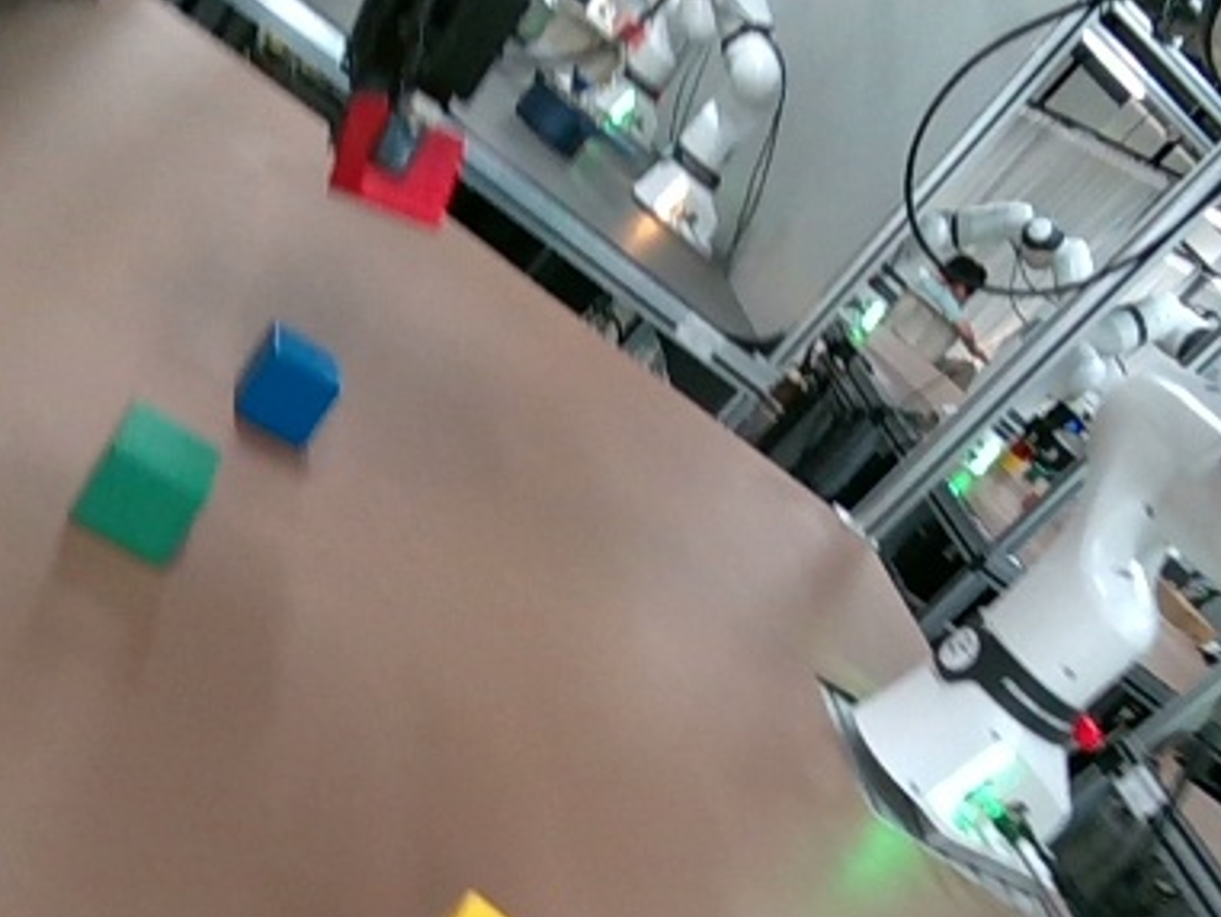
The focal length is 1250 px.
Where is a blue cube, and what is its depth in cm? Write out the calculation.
Location: (290, 386)
Edges: (264, 437), (313, 340)
Apparent span = √((313 - 264)² + (437 - 340)²) = 109 px
Physical span ≈ 6.9 cm
Distance = focal length · physical span / apparent span = 1250 · 6.9 / 109 = 79.1 cm
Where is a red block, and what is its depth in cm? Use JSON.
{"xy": [431, 184], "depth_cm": 73.2}
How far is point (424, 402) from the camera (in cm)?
100.9
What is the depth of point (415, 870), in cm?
56.2
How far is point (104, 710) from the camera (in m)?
0.509
